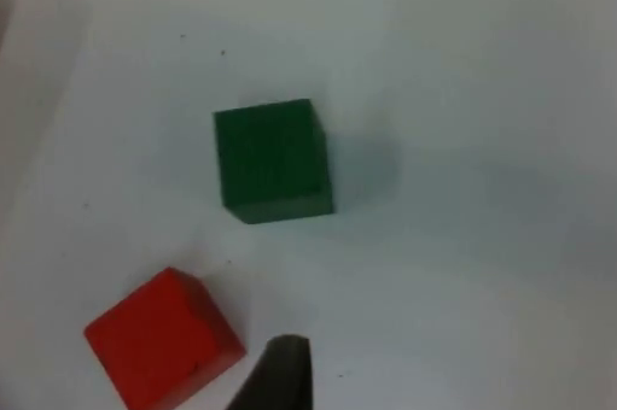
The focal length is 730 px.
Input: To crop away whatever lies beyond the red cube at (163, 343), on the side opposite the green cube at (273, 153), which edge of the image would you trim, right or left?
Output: left
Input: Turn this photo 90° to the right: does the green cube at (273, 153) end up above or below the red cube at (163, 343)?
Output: below
